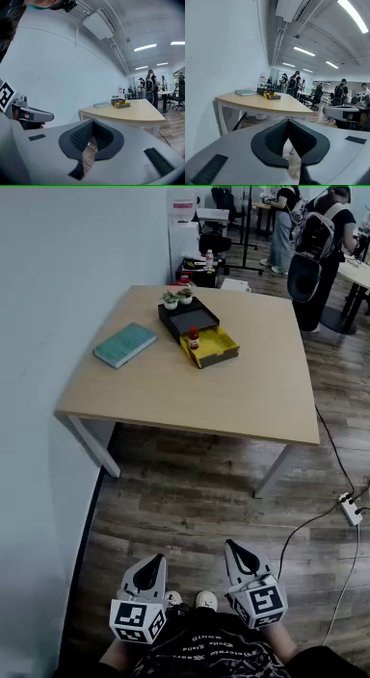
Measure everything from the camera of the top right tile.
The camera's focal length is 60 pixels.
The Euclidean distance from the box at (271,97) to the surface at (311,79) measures 5.6 m.
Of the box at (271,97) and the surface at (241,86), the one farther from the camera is the surface at (241,86).
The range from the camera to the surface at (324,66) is 4.8 m.
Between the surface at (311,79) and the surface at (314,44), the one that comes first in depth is the surface at (314,44).
